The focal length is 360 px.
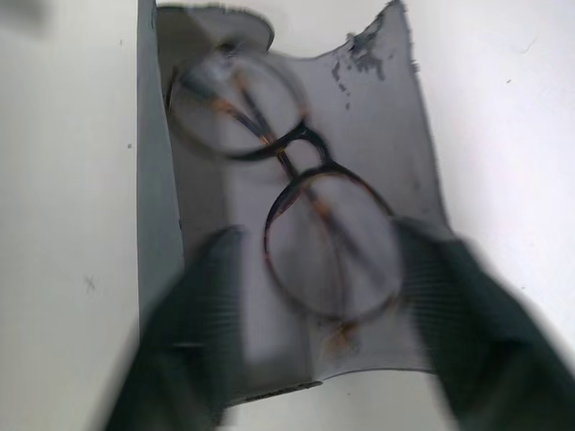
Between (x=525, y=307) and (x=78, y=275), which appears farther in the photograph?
(x=78, y=275)

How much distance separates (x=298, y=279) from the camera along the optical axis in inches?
5.82

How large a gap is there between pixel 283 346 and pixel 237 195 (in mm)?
65

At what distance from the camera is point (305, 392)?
0.423ft

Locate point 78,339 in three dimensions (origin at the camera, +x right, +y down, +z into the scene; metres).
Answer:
(-0.072, 0.044, 0.123)

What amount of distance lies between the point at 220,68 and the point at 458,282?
0.14 meters

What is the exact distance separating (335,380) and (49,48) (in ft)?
0.58

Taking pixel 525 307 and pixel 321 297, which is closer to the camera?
pixel 525 307

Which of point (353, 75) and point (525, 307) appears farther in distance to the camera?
point (353, 75)

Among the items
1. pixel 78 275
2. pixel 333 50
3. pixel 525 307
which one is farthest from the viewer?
pixel 333 50

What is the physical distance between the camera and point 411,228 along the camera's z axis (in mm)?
92

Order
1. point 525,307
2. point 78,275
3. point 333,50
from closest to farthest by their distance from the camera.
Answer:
1. point 525,307
2. point 78,275
3. point 333,50

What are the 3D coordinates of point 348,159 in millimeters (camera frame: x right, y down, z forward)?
(30, -26, 163)

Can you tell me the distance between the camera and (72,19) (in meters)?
0.15

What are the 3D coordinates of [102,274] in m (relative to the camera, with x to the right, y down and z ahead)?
(-0.067, 0.022, 0.131)

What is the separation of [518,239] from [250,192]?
0.14 meters

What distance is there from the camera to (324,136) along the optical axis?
17.0cm

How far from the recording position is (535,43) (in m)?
0.24

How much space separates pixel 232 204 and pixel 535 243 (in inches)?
6.34

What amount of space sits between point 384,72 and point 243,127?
0.07 meters

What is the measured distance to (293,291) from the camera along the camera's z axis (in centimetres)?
14.6

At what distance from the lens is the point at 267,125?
16.6cm

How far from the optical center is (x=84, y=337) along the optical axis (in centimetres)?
12.3
